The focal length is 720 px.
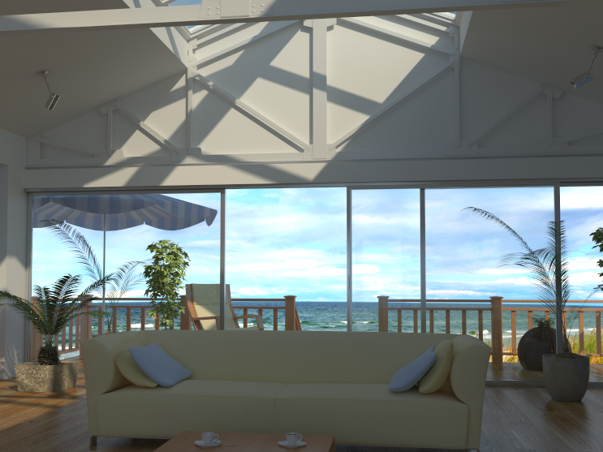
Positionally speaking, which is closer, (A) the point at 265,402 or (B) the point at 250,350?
(A) the point at 265,402

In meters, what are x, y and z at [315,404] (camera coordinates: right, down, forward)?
(0.08, 1.02, 4.07)

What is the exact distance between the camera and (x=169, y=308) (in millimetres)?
6823

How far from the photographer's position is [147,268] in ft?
23.1

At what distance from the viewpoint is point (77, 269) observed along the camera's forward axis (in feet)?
25.1

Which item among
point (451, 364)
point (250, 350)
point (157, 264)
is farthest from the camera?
point (157, 264)

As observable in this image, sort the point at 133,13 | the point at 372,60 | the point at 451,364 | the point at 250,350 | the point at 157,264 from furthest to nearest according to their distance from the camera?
the point at 372,60 > the point at 157,264 > the point at 250,350 > the point at 451,364 > the point at 133,13

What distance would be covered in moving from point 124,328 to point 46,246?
1.25 meters

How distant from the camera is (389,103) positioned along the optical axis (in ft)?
24.1

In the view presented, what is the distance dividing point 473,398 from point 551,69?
3.84 meters

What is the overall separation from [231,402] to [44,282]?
4.30 meters

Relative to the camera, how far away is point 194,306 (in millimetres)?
7472

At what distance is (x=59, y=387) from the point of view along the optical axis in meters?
6.48

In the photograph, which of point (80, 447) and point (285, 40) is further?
point (285, 40)

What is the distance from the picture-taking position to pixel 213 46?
764 cm

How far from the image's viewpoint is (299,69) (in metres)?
7.50

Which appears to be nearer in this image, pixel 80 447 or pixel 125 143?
pixel 80 447

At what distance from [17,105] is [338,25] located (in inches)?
130

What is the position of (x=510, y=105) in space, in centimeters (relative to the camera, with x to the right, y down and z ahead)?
(206, -119, 720)

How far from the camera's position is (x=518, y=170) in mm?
7045

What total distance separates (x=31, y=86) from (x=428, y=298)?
428 centimetres

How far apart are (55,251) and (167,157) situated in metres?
1.60

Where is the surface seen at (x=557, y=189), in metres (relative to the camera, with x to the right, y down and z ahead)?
(2.47, -0.35, 7.03)
